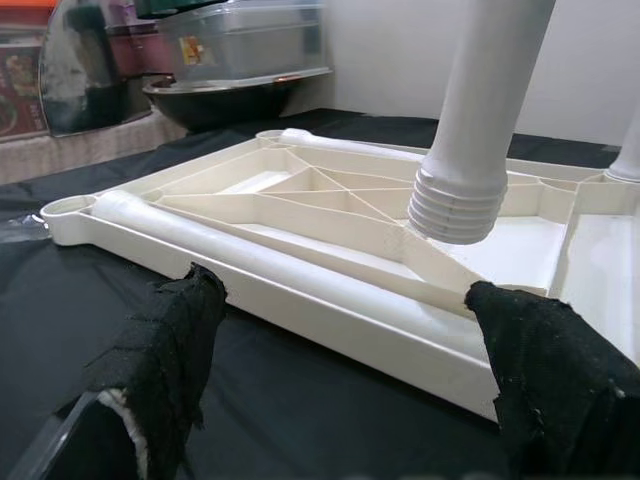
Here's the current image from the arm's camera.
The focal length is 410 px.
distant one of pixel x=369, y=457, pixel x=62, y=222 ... pixel x=62, y=222
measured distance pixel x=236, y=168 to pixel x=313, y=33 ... 48.2 cm
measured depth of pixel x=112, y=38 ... 94.6 cm
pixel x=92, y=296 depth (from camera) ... 31.3 cm
